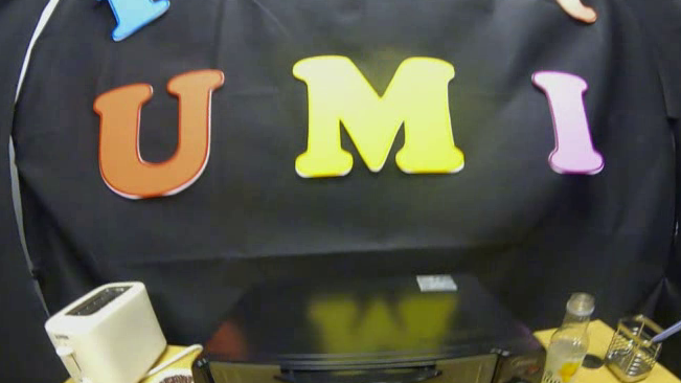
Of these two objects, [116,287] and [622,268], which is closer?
[116,287]

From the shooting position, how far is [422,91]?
2.177ft

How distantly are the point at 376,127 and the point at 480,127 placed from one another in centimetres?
22.4

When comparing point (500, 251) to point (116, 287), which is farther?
point (500, 251)

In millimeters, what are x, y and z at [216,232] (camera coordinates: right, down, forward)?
(-240, 82, 607)

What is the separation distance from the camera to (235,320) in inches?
12.34

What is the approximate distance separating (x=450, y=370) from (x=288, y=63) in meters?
0.663

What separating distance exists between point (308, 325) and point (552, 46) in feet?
2.925

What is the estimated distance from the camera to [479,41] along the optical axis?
0.668 m

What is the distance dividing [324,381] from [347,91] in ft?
1.947

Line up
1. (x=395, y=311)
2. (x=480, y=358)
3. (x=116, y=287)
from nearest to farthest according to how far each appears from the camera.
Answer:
(x=480, y=358) < (x=395, y=311) < (x=116, y=287)

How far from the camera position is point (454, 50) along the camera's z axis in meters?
0.666

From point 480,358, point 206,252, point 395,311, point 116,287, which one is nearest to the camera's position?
point 480,358

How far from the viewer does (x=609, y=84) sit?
0.633 meters

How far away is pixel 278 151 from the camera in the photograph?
0.638 m

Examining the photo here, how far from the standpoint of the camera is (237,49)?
2.087 feet

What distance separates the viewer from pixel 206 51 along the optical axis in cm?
62.9

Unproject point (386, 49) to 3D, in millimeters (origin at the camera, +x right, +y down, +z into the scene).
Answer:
(91, -353, 659)

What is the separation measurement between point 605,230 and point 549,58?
505 mm

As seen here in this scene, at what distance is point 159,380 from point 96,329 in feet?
0.469

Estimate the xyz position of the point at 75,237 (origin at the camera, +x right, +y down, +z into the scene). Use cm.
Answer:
(-58.3, 7.2, 56.0)

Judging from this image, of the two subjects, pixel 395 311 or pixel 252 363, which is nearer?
pixel 252 363

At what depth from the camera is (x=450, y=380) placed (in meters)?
0.223
